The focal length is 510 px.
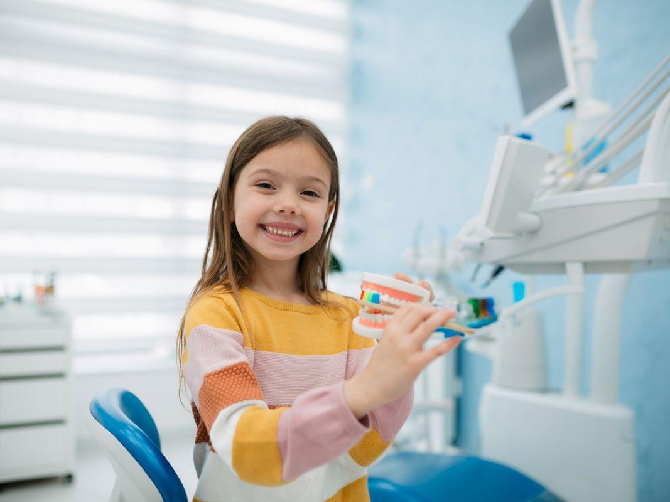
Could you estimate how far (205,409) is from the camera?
2.17 ft

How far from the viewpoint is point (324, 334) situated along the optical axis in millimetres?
877

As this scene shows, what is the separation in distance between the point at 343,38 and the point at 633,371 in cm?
335

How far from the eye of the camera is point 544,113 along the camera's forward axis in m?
1.54

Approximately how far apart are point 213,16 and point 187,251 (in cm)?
174

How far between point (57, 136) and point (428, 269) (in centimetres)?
249

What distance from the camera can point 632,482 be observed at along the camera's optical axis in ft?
3.94

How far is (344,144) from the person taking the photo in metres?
4.18

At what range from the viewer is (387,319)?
62 centimetres

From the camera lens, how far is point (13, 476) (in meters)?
2.29

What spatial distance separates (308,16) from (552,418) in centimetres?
361

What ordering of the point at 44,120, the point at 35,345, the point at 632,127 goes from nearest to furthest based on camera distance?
the point at 632,127
the point at 35,345
the point at 44,120

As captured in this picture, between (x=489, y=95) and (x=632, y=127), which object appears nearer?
(x=632, y=127)

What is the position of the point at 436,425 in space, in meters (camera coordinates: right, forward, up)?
(0.52, 2.63, -0.90)

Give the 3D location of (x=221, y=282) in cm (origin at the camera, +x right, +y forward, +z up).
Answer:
(-19, 88, -5)

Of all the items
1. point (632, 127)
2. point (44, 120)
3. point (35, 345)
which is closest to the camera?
point (632, 127)

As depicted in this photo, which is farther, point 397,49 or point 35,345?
point 397,49

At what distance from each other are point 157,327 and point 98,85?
1.65 m

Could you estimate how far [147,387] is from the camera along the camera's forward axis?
312 cm

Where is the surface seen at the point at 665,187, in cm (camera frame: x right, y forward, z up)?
(64, 99, 12)

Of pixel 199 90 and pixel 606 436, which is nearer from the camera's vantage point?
pixel 606 436

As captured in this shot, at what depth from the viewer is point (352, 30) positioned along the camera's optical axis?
13.7 feet

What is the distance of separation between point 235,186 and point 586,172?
831mm
